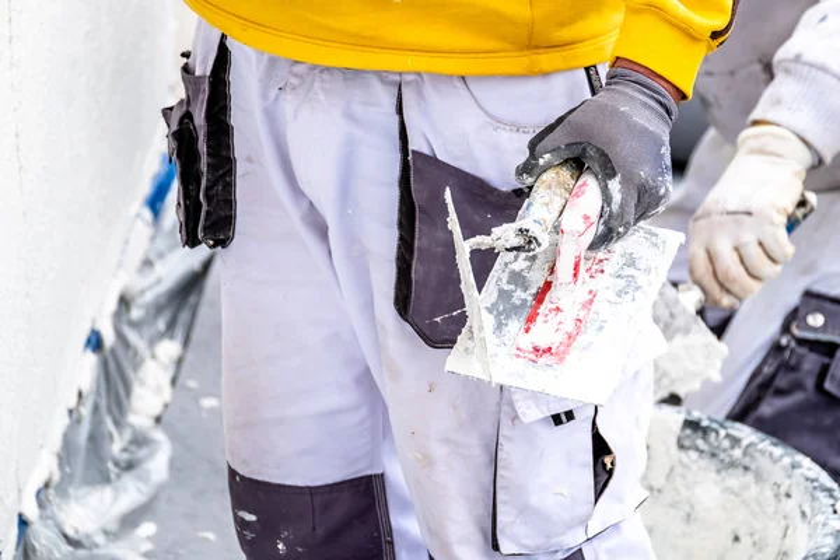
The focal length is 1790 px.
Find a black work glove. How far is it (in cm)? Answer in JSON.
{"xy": [613, 150], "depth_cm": 142.9}
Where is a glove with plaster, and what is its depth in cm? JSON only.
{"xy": [748, 216], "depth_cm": 197.7}
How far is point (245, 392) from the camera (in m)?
1.713
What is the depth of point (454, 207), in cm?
148.0
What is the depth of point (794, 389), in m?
2.055
